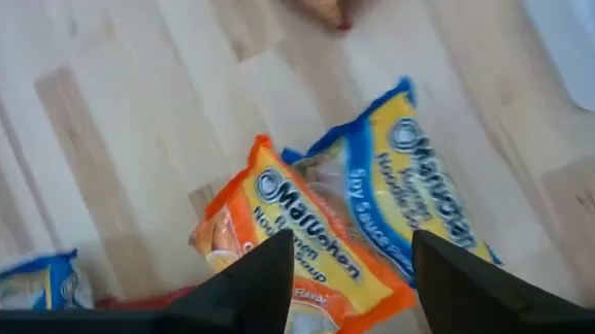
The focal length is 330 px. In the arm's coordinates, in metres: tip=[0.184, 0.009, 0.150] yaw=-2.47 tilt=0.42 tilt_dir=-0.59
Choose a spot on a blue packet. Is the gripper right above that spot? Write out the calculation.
Blue packet: pixel (412, 215)
Where the gripper would land: (363, 223)
Gap right in the picture ≈ 0.031 m
Gap up in the picture ≈ 0.005 m
Picture right, in the arm's axes = (cos(yaw), sin(yaw)) = (cos(-2.47), sin(-2.47)) = (-0.783, -0.622)
Picture up, in the arm's axes = (-sin(yaw), cos(yaw)) = (0.622, -0.783)
Move = gap right · picture right + gap up · picture up = 0.031 · (-0.783, -0.622) + 0.005 · (0.622, -0.783) = (-0.021, -0.023) m
Goal = tip + move = (0.184, 0.009) + (-0.021, -0.023) = (0.163, -0.014) m
Length of the move = √((-0.021)² + (-0.023)²) = 0.031 m
Lined up (within 0.02 m)? 0.031 ≥ 0.02, so no
